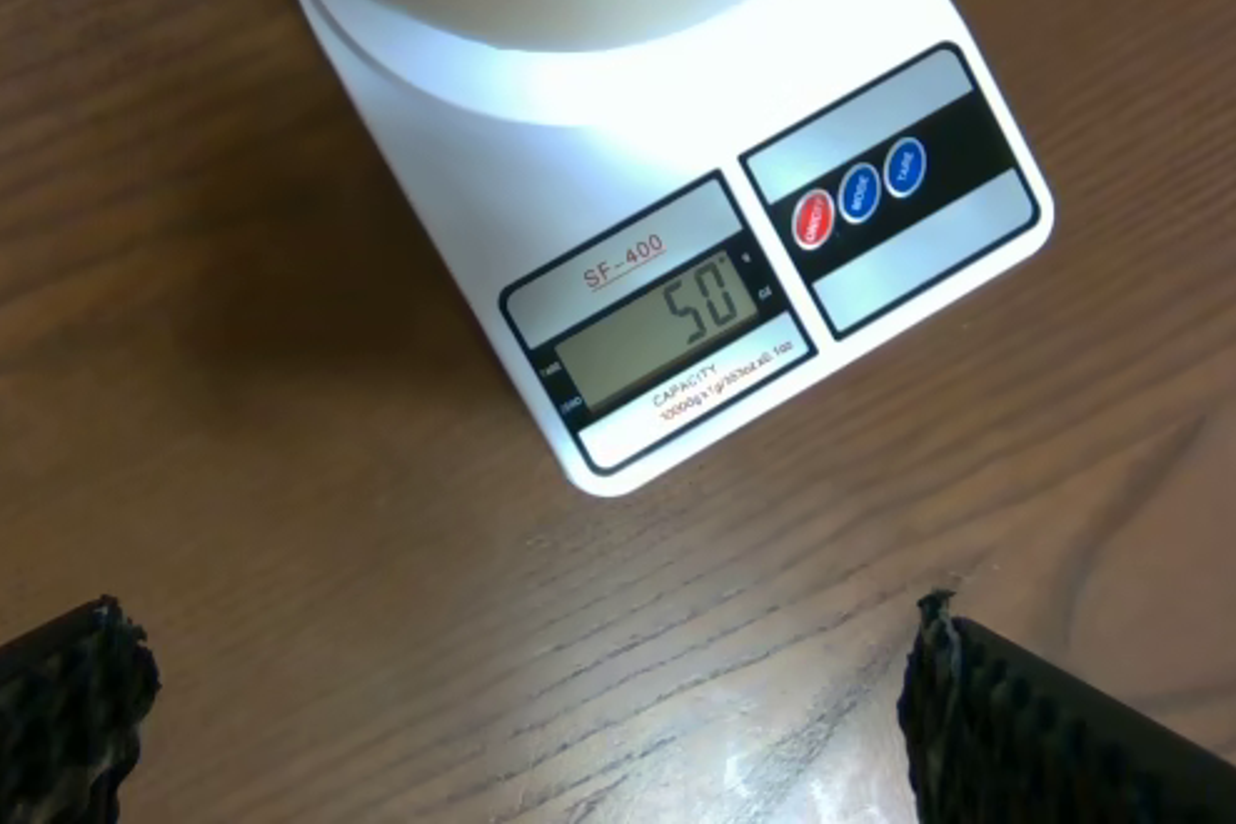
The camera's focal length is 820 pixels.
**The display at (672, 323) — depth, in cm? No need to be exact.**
About 21 centimetres.

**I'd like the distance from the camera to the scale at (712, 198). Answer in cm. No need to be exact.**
Depth: 21 centimetres.

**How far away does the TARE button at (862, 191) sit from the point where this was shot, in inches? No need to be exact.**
That's 8 inches.

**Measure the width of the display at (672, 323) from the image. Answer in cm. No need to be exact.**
2 centimetres, roughly.

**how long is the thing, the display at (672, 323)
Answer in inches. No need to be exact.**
Roughly 2 inches at its longest.

